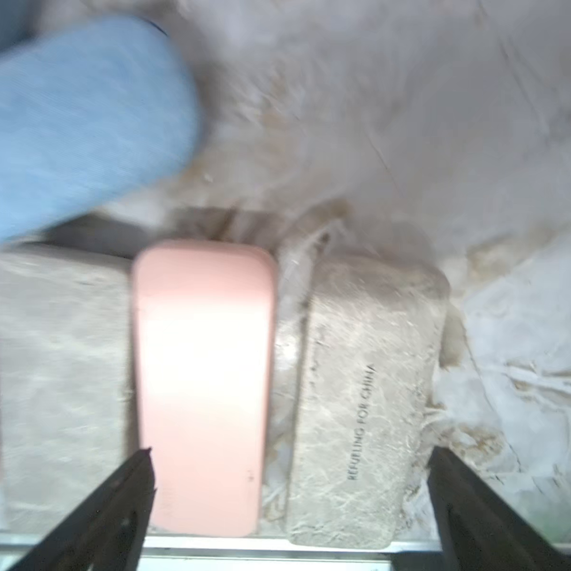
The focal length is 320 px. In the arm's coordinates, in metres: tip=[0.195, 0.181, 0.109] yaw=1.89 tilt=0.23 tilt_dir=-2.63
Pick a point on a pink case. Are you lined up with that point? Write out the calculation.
Pink case: at (203, 286)
Spot straight below the gripper: (301, 359)
Error right in the picture ≈ -0.047 m
Error up in the picture ≈ 0.034 m
Picture right, in the arm's axes = (cos(yaw), sin(yaw)) = (cos(1.89), sin(1.89)) = (-0.314, 0.949)
Picture up, in the arm's axes = (-sin(yaw), cos(yaw)) = (-0.949, -0.314)
Move = error right × picture right + error up × picture up = -0.047 × (-0.314, 0.949) + 0.034 × (-0.949, -0.314) = (-0.018, -0.055) m
New position = tip + move = (0.195, 0.181) + (-0.018, -0.055) = (0.177, 0.126) m
Distance to move = √((-0.018)² + (-0.055)²) = 0.058 m
Lined up (within 0.02 m)? 0.058 ≥ 0.02, so no
